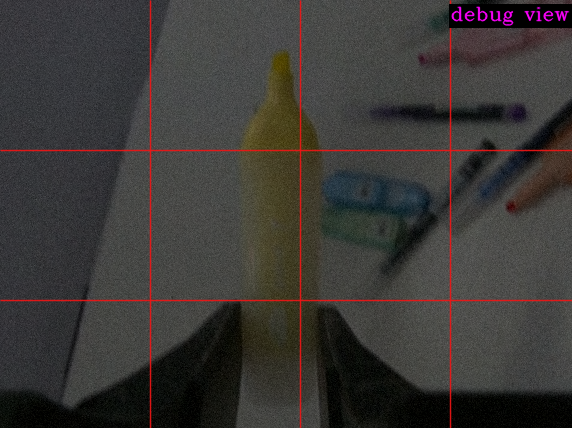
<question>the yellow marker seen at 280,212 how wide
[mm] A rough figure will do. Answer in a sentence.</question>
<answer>The width of the yellow marker seen at 280,212 is 23 mm.</answer>
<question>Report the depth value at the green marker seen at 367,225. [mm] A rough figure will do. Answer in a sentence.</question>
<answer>Along the camera's viewing axis, the green marker seen at 367,225 is 341 mm out.</answer>
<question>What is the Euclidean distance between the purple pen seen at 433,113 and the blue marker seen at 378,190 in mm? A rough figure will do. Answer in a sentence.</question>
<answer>The actual distance between the purple pen seen at 433,113 and the blue marker seen at 378,190 is close to 66 mm.</answer>
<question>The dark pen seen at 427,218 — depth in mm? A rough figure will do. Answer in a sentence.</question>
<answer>The depth of the dark pen seen at 427,218 is 319 mm.</answer>
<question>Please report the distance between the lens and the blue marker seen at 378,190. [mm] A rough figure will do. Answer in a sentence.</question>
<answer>The photo places the blue marker seen at 378,190 at a depth of 341 mm.</answer>
